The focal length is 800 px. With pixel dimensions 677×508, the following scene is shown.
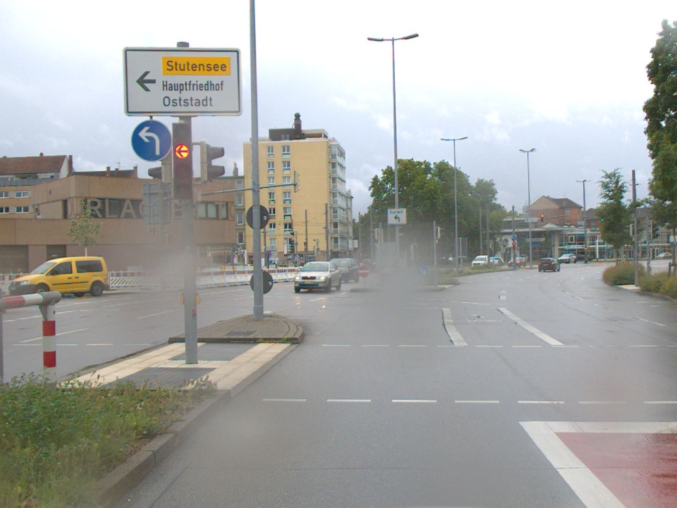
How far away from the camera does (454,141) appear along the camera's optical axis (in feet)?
246

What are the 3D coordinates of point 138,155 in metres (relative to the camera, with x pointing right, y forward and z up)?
(-3.50, 14.35, 1.65)

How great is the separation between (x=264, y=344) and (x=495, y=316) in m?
9.19

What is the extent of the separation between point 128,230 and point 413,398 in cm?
5376

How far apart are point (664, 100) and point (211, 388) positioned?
46.5m

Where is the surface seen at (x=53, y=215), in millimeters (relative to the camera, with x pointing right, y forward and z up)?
(-21184, 61317, 2696)

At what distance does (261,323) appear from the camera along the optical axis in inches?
740

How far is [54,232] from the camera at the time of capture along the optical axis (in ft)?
186

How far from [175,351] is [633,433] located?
8.71 m

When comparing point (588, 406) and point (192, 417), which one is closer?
point (192, 417)

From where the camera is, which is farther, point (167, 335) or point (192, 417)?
point (167, 335)

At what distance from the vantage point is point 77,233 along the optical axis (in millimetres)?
50884

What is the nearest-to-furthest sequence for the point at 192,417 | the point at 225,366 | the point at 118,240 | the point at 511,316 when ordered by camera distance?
the point at 192,417 < the point at 225,366 < the point at 511,316 < the point at 118,240

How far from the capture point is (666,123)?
48.4 metres

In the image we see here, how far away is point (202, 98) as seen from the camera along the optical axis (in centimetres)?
1208

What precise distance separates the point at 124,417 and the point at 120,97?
6.18m

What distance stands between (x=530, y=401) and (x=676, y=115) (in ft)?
153

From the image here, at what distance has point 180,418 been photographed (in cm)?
736

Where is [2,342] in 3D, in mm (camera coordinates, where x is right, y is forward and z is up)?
(-3007, 7404, -761)

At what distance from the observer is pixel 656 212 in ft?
104

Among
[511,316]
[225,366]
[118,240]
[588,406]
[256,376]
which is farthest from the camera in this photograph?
[118,240]

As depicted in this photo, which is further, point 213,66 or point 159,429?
point 213,66

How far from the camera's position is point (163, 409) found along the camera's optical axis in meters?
7.31
